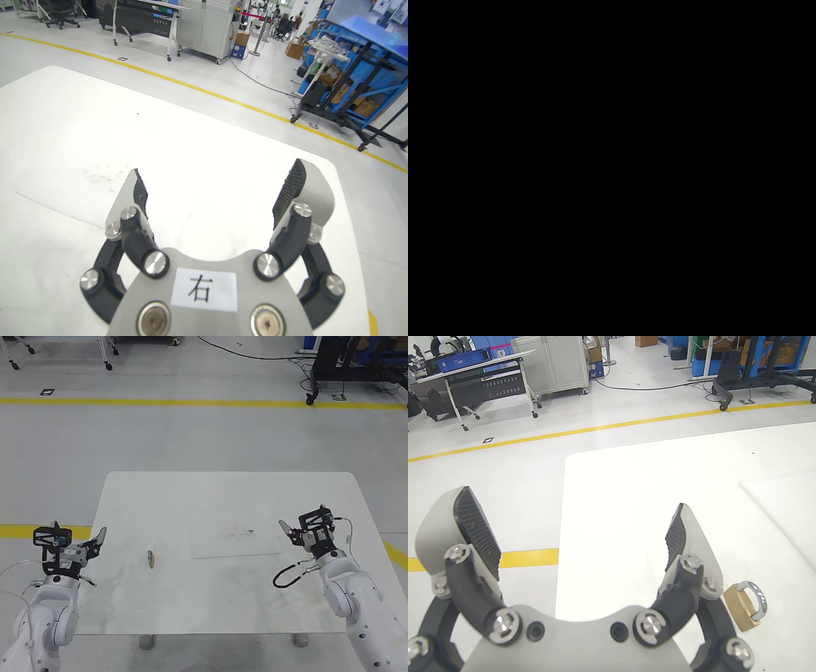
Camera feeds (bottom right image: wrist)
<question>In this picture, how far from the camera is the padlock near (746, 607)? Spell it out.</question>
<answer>twenty-three centimetres</answer>
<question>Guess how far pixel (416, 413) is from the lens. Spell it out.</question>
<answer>two hundred ninety-two centimetres</answer>
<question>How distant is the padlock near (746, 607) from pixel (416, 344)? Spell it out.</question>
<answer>four hundred six centimetres</answer>
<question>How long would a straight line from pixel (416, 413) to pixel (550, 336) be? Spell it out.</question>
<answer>two hundred ninety-four centimetres</answer>
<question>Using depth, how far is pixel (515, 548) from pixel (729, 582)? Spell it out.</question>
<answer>one hundred eleven centimetres</answer>
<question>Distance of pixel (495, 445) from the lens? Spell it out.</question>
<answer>one hundred ninety-one centimetres</answer>
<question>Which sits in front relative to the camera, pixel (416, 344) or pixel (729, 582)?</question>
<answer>pixel (729, 582)</answer>
